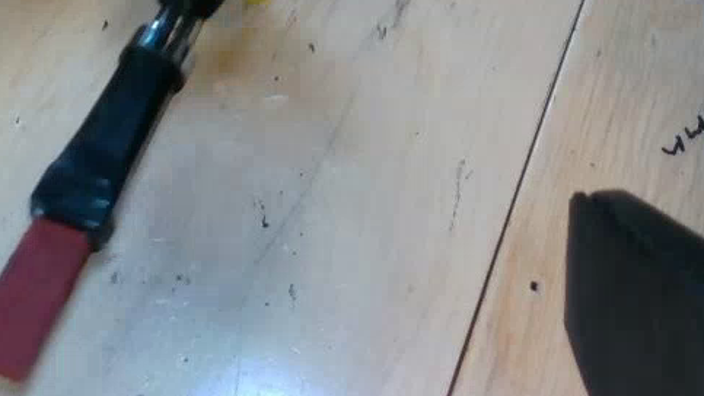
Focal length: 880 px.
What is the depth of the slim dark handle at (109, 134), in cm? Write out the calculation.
Actual size ≈ 7.0 cm
Endpoints: (66, 221), (152, 49)
Size in the image = √((152 - 66)² + (221 - 49)²) = 192 px
Depth = focal length · actual size / size in the image = 880 · 7.0 / 192 = 32.1 cm
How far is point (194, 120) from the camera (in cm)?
34.2
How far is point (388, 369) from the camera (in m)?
0.30
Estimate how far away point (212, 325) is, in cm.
30.4
